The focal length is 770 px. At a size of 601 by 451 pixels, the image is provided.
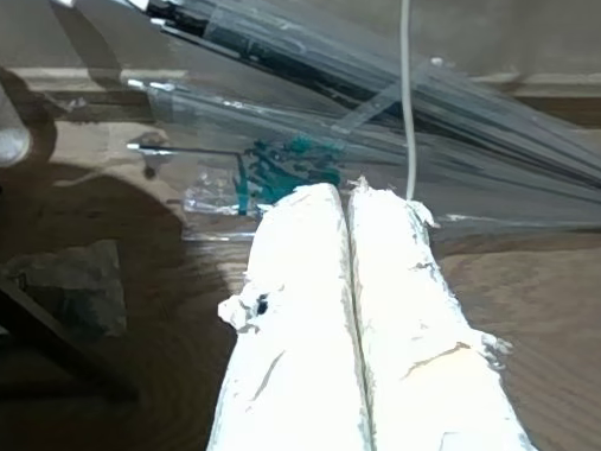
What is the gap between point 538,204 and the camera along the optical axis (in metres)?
0.743

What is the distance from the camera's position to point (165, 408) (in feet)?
2.345

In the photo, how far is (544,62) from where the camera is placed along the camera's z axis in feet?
2.486

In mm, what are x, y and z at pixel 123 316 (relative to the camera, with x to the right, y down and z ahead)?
(-178, 92, 759)

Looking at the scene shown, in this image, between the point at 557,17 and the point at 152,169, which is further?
the point at 152,169

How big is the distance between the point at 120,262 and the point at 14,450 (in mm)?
209

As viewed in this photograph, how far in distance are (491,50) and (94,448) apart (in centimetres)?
53.4

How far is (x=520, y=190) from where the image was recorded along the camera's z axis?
734mm

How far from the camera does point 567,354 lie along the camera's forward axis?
731mm

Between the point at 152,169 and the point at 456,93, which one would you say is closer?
the point at 456,93

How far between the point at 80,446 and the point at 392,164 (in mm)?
395

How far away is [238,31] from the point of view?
65.1 cm

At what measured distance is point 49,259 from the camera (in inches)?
30.99

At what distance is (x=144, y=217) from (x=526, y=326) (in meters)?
0.405

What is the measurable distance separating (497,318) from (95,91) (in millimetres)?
487

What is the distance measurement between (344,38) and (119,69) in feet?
0.858

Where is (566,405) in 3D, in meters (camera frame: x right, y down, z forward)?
(0.247, 0.169, 0.712)

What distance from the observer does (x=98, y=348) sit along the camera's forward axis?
0.747 meters

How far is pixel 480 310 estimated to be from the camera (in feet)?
2.484

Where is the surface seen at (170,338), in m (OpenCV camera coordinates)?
(-0.130, 0.113, 0.745)
